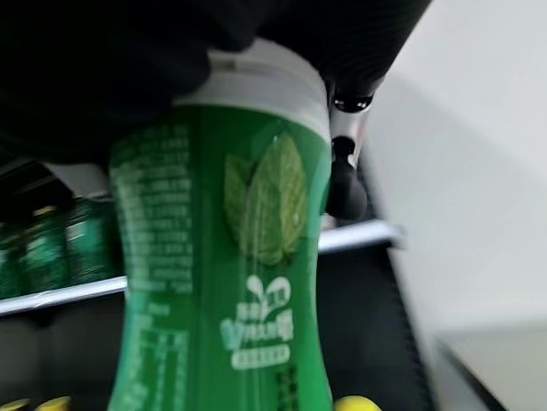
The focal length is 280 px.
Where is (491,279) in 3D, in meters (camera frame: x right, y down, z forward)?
(0.421, 0.144, 0.554)

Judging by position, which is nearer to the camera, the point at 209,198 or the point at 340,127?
the point at 209,198

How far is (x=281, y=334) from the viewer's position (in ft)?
0.200

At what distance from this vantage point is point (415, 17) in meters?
0.066

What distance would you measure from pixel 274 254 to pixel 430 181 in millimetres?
640

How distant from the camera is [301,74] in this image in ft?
0.228

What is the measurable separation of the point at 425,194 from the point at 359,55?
0.610 metres

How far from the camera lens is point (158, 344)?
57 mm

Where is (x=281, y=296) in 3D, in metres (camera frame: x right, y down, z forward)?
(0.002, 0.020, 0.062)

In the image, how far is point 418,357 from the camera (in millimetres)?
557

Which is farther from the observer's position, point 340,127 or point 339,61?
point 340,127

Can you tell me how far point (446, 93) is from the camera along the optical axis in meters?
0.626

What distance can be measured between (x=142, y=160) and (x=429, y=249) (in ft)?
2.101

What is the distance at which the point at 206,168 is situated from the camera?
5.9 centimetres

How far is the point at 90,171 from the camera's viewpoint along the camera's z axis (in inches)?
3.10

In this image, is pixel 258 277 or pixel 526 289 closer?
pixel 258 277

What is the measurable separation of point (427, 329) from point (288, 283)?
24.98 inches

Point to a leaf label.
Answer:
(223,286)
